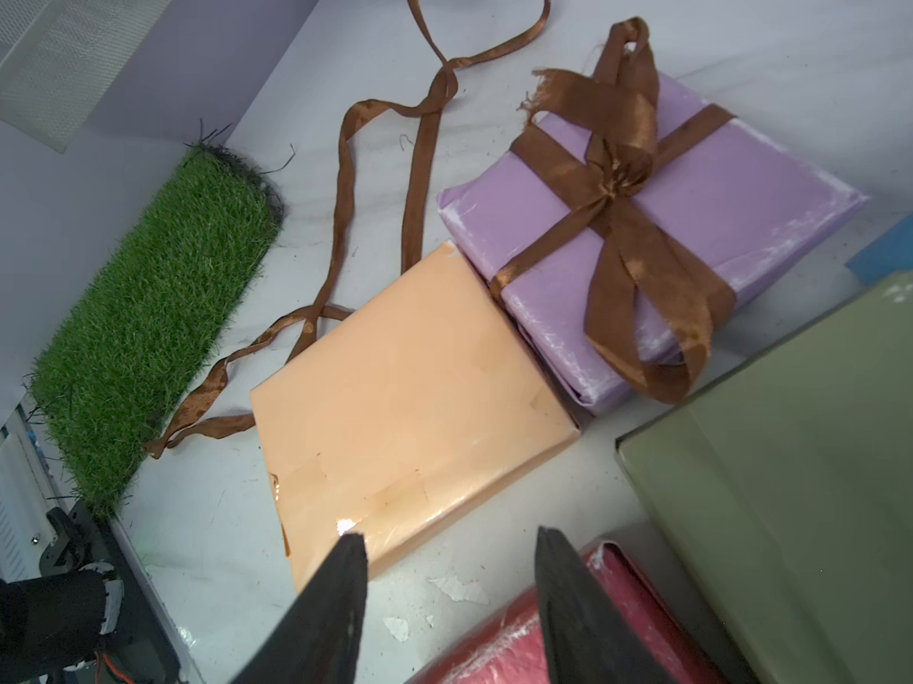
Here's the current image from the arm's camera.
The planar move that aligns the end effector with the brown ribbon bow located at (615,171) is 8.0 centimetres to the right and 7.1 centimetres up.
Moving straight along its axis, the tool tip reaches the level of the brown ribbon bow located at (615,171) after 13.5 centimetres.
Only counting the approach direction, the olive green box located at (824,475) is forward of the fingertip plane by 4.2 centimetres.
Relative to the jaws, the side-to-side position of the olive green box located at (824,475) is 13.7 centimetres to the right.
